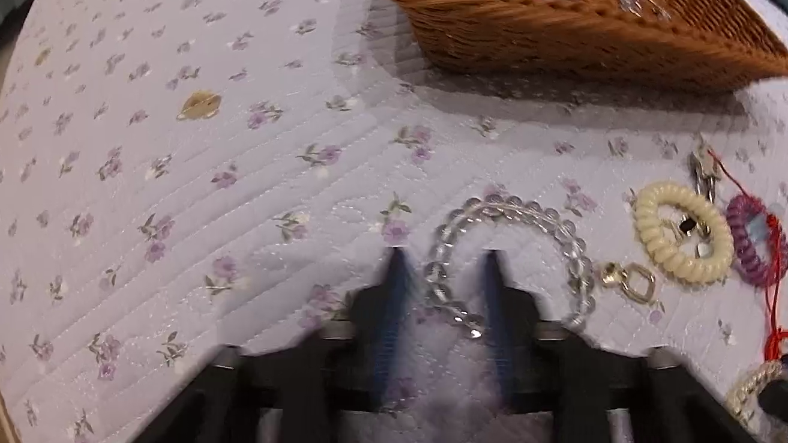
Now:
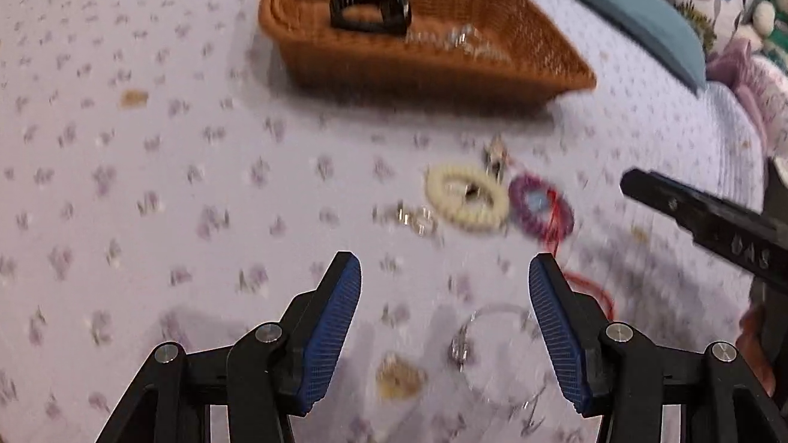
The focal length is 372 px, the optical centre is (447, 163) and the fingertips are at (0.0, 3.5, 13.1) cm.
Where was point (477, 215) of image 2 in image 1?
[698, 260]
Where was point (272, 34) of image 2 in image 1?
[401, 0]
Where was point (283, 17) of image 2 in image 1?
out of view
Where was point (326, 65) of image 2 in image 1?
[485, 40]
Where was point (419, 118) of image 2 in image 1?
[608, 115]
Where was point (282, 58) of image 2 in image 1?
[416, 35]
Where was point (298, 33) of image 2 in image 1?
out of view
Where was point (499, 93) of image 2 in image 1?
[693, 76]
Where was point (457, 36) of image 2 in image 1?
[630, 1]
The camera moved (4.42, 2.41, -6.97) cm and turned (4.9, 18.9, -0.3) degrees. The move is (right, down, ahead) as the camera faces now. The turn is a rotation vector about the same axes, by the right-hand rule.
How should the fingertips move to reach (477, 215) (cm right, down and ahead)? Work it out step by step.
In image 1: (698, 260)
Lens distortion: too large to triangulate
Depth by eye ≈ 21.9 cm
Right of the camera = (x − centre x) × depth ÷ focal length = (477 − 447) × 21.9 ÷ 372 = 1.8 cm
Down from the camera = (y − centre y) × depth ÷ focal length = (215 − 163) × 21.9 ÷ 372 = 3.1 cm
Offset = (right, down, depth) − fingertips = (1.8, 3.1, 21.9) − (0.0, 3.5, 13.1) = (1.8, -0.4, 8.8) cm
Between the fingers? no
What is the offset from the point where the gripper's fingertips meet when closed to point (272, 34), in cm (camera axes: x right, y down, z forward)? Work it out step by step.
In image 1: (401, 0)
Lens distortion: too large to triangulate
Depth by eye ≈ 19.5 cm
Right of the camera ≈ -10.5 cm
Down from the camera ≈ -7.7 cm
Offset = (right, down, depth) − fingertips = (-10.5, -7.7, 19.5) − (0.0, 3.5, 13.1) = (-10.5, -11.2, 6.4) cm
Between the fingers? no
